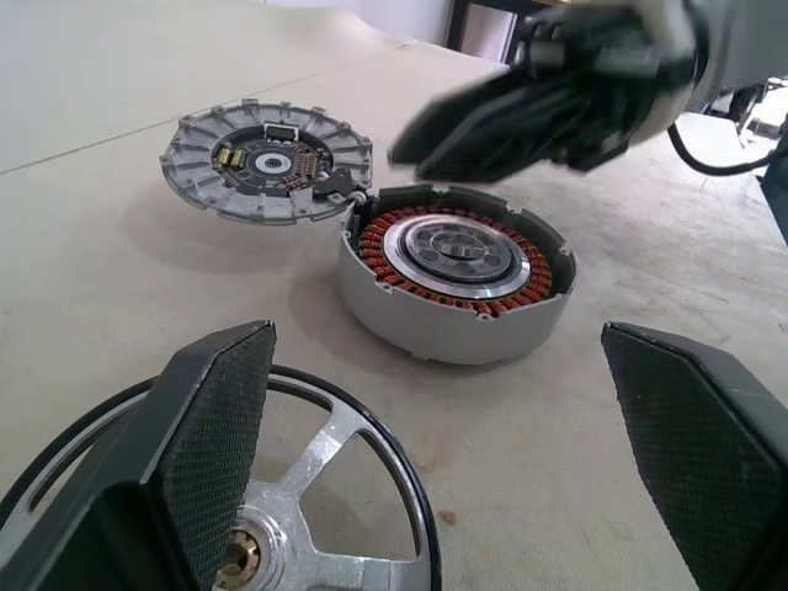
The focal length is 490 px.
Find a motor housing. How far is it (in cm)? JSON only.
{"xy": [431, 315], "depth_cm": 15.1}
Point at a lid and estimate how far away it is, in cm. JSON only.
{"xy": [197, 159], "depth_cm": 19.4}
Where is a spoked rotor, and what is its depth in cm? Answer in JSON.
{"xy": [313, 461], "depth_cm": 10.1}
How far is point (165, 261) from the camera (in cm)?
18.7
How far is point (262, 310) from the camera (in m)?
0.174
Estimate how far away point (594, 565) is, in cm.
11.4
